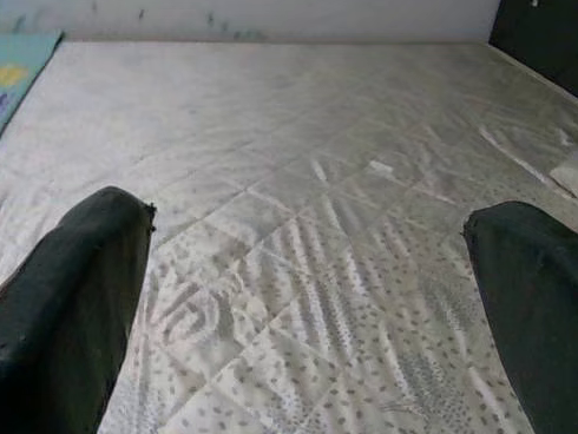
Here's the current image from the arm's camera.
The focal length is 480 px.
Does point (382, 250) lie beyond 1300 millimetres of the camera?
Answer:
No.
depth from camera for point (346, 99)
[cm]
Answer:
Around 102.4 centimetres.
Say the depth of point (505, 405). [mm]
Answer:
Around 482 millimetres.
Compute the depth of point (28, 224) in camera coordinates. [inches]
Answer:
Around 24.8 inches.
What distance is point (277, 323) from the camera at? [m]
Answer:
Around 0.535 metres.
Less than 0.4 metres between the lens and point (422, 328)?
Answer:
No.
